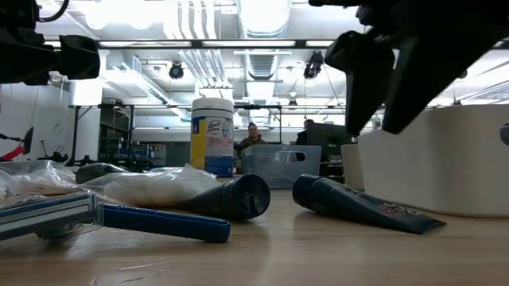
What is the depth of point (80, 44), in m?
0.376
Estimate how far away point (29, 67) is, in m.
0.289
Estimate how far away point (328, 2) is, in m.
0.211
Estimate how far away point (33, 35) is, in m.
0.352
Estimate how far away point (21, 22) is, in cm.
33.2
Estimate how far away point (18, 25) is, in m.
0.331
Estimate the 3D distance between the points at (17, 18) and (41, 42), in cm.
3.5
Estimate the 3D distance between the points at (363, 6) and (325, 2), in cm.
3.1
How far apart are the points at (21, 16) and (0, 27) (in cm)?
2.7
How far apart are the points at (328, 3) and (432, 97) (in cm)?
11.2
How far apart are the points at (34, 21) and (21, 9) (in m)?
0.019
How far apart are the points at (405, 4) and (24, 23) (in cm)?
43.4
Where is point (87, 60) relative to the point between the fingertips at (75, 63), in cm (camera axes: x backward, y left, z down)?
-2.5, 0.3, -1.1
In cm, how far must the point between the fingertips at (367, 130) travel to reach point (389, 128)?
2.9
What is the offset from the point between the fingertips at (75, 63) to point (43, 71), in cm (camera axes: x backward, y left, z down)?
2.1, 2.2, 1.6
